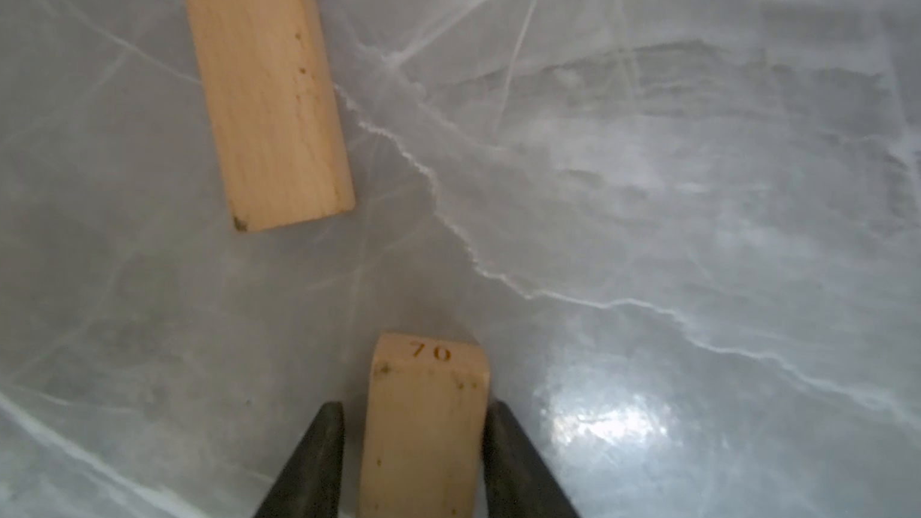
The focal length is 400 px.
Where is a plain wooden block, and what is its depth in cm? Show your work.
Location: (427, 406)
Endpoints: (363, 447), (479, 460)
Size in the image = sqrt((479 - 363)**2 + (460 - 447)**2) = 117 px
True size ~ 2.4 cm
Distance = focal length * true size / size in the image = 400 * 2.4 / 117 = 8.2 cm
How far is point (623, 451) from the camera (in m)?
0.096
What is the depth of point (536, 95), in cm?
9.3
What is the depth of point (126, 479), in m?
0.105
